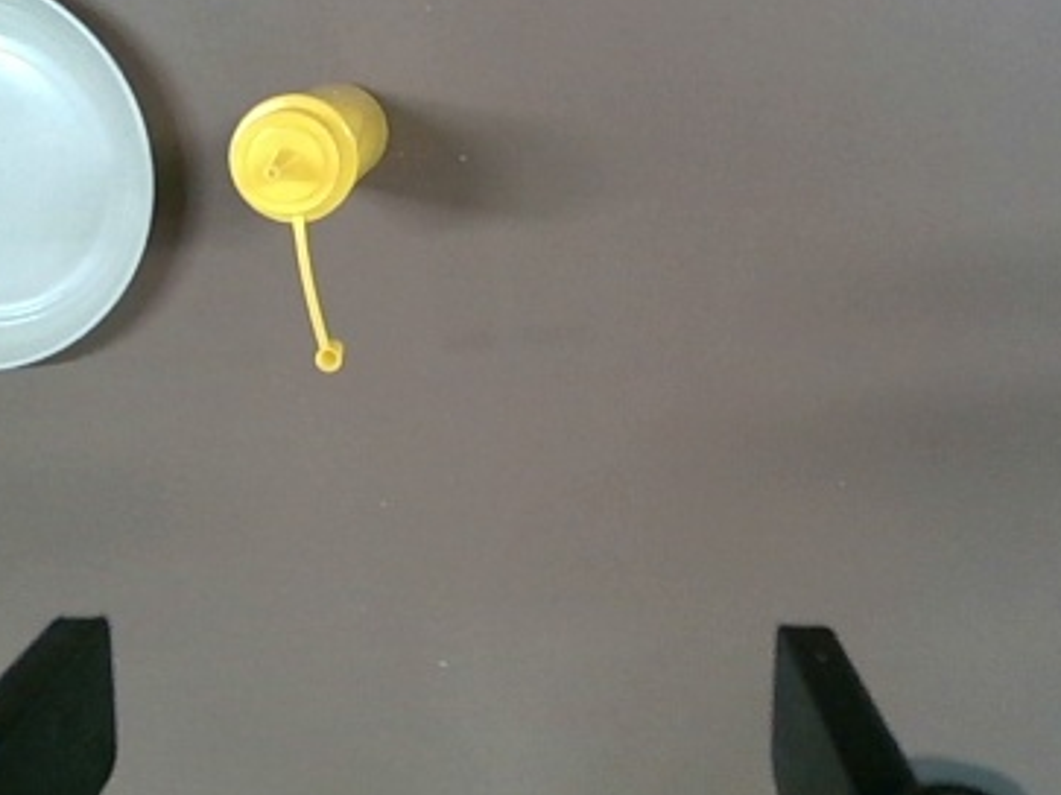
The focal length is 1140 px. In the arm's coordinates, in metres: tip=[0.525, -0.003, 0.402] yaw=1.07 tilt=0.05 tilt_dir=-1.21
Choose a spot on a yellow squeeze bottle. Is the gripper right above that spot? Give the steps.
Yellow squeeze bottle: at (302, 147)
Spot straight below the gripper: (526, 231)
Error right in the image ≈ -0.077 m
Error up in the image ≈ 0.054 m
Image right, in the arm's axes = (cos(yaw), sin(yaw)) = (cos(1.07), sin(1.07)) = (0.480, 0.877)
Image up, in the arm's axes = (-sin(yaw), cos(yaw)) = (-0.877, 0.480)
Move = error right × image right + error up × image up = -0.077 × (0.480, 0.877) + 0.054 × (-0.877, 0.480) = (-0.084, -0.042) m
Target = tip + move = (0.525, -0.003) + (-0.084, -0.042) = (0.441, -0.045) m
Distance to move = √((-0.084)² + (-0.042)²) = 0.094 m
Lined up (within 0.02 m)? 0.094 ≥ 0.02, so no
